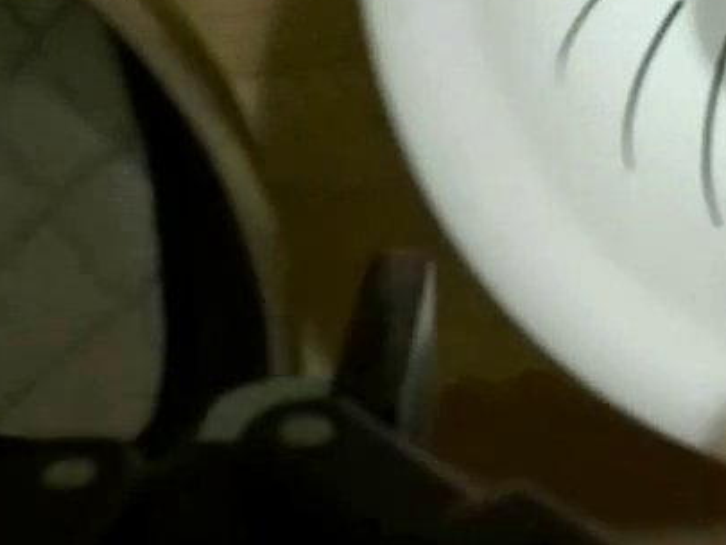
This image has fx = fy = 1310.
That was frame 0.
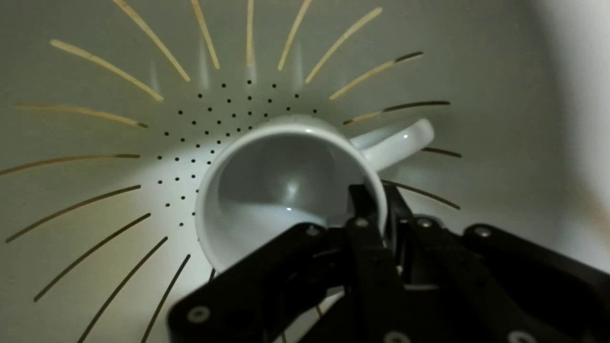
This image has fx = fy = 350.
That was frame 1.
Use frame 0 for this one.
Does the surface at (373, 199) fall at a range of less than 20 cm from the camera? no
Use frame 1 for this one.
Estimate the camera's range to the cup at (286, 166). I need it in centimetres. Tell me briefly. 22 cm.
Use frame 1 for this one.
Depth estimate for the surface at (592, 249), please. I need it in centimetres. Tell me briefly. Somewhere near 14 cm.
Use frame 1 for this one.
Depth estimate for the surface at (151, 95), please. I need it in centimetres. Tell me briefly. Roughly 21 cm.
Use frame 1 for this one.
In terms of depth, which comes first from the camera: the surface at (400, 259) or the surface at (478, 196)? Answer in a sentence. The surface at (400, 259) is nearer the lens.
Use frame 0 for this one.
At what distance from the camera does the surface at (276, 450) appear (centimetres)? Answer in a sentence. The camera is 12 cm from the surface at (276, 450).
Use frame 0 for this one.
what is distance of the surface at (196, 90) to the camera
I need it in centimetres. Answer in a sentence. It's 28 cm away.
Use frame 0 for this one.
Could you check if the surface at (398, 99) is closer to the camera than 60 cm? yes
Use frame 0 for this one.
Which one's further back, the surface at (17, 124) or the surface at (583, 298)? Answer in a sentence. It would be the surface at (17, 124).
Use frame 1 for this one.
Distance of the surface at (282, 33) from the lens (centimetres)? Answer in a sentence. The surface at (282, 33) sits about 20 cm away.
